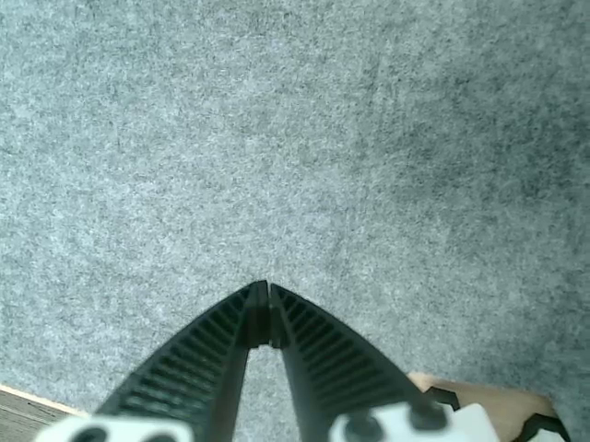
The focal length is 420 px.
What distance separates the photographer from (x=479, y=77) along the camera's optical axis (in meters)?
0.21

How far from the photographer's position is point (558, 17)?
19.6cm

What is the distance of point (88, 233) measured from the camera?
259 millimetres

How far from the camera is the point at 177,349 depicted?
102 mm

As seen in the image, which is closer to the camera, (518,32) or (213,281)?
(518,32)

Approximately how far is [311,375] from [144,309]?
0.19 m

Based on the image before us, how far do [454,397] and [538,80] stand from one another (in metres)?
0.17

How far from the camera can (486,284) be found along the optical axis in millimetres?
217

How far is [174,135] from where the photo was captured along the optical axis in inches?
9.43

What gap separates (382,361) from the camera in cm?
9.5

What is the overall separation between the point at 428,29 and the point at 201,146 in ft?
0.44

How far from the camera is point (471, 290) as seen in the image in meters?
0.22

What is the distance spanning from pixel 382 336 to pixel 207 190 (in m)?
0.13

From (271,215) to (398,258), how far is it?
74 millimetres

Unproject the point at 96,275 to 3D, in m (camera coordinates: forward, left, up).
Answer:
(0.262, 0.123, -0.034)

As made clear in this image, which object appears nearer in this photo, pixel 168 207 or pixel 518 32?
pixel 518 32

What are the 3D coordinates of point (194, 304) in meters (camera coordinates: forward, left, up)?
(0.252, 0.060, -0.050)

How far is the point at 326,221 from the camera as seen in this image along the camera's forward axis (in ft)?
0.75

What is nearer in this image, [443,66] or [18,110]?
[443,66]

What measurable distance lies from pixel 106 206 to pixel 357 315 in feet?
0.54

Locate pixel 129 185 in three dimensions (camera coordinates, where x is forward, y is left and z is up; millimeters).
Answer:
(249, 98, 22)
